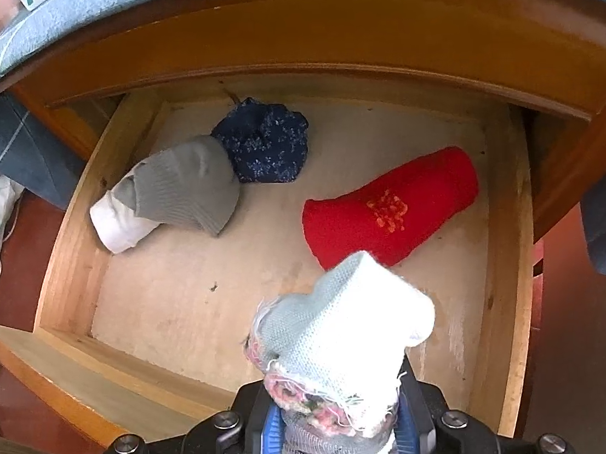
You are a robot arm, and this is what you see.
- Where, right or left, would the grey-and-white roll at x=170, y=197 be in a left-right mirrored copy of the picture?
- right
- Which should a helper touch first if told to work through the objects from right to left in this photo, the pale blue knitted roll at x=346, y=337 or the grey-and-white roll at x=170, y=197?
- the pale blue knitted roll
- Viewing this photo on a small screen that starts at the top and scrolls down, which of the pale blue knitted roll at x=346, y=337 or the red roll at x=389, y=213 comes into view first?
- the red roll
